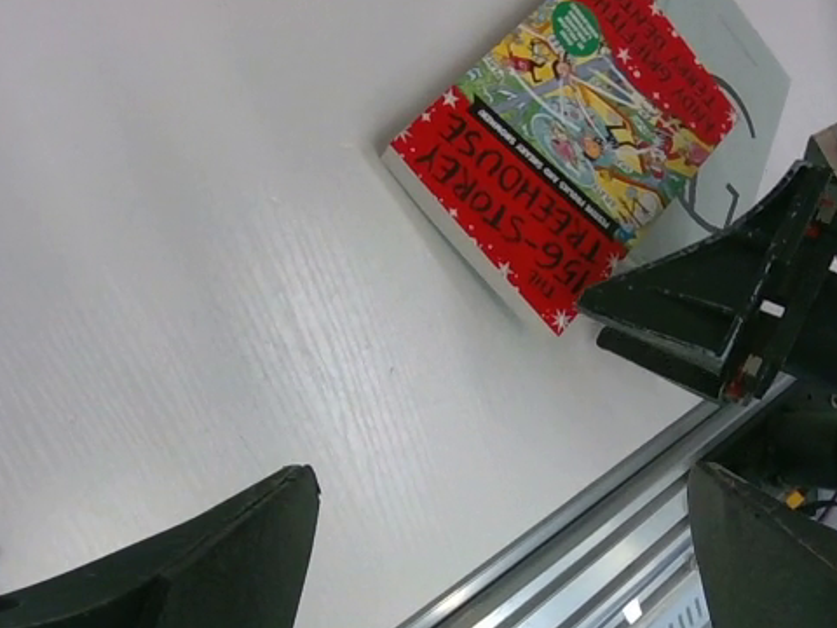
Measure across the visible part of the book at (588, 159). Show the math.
Physical span ≈ 12.8 cm
Opposite edges: (490, 52), (648, 224)
Span in pixels = √((648 - 490)² + (224 - 52)²) = 234 px
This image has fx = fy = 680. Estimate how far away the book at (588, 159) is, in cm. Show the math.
Distance from the camera = focal length · physical span / span in pixels = 680 · 12.8 / 234 = 37.2 cm
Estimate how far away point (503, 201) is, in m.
0.355
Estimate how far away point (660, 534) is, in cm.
48.6
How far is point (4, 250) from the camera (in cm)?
25.3
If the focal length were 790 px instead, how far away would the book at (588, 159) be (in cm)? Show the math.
Distance from the camera = focal length · physical span / span in pixels = 790 · 12.8 / 234 = 43.2 cm
